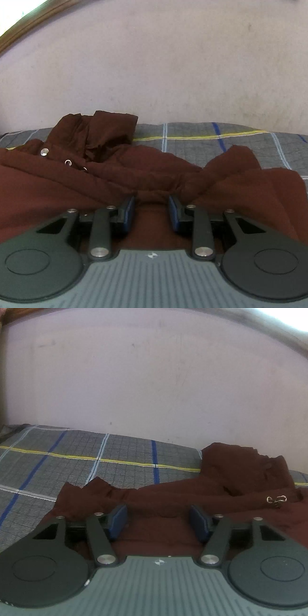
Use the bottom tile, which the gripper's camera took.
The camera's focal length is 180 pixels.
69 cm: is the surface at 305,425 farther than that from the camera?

no

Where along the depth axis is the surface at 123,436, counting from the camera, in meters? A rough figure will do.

0.40 m

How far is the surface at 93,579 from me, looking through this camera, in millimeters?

49 mm

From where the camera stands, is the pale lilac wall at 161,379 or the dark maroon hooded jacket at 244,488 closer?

the dark maroon hooded jacket

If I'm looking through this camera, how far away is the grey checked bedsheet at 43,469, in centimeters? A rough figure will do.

26 cm

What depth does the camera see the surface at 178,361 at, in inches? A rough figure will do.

13 in

